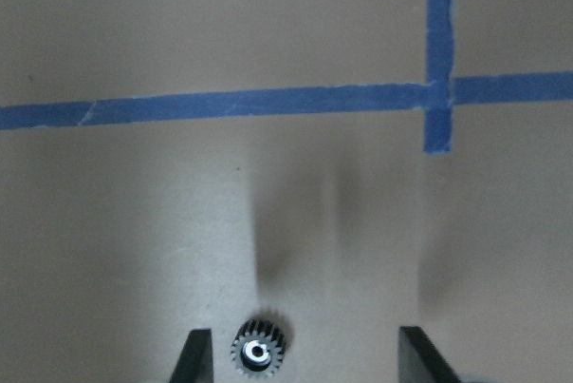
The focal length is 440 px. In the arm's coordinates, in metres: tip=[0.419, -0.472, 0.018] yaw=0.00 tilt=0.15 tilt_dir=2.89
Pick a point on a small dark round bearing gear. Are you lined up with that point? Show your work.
Small dark round bearing gear: pixel (260, 343)
Where the gripper would land: (308, 323)
Error right in the image ≈ -0.020 m
Error up in the image ≈ -0.008 m
Image right, in the arm's axes = (cos(yaw), sin(yaw)) = (cos(0.00), sin(0.00)) = (1.000, 0.000)
Image up, in the arm's axes = (-sin(yaw), cos(yaw)) = (0.000, 1.000)
Move = error right * image right + error up * image up = -0.020 * (1.000, 0.000) + (-0.008) * (0.000, 1.000) = (-0.020, -0.008) m
Target = tip + move = (0.419, -0.472) + (-0.020, -0.008) = (0.399, -0.480) m
Length of the move = sqrt((-0.020)^2 + (-0.008)^2) = 0.022 m
Lined up (within 0.02 m)? 0.022 >= 0.02, so no
